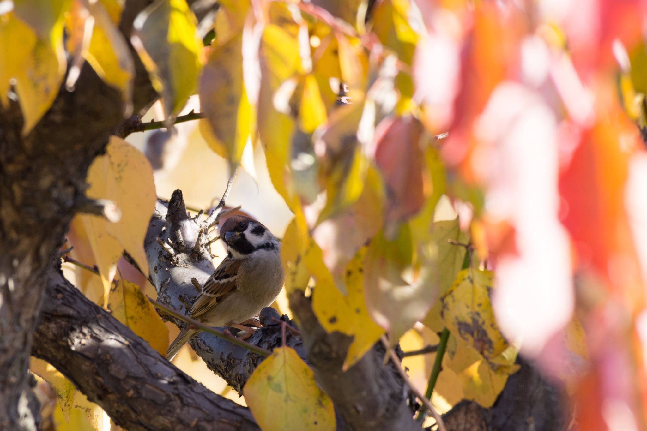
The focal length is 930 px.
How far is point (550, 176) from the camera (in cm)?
39.8
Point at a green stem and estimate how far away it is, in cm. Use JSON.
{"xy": [435, 371], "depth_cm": 64.3}
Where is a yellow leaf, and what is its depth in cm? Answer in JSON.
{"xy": [130, 200], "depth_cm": 56.3}
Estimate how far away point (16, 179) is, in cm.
54.5
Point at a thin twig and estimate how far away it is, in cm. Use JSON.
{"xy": [210, 329], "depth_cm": 73.9}
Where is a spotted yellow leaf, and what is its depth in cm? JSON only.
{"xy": [138, 314], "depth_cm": 73.4}
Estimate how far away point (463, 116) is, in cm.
40.7
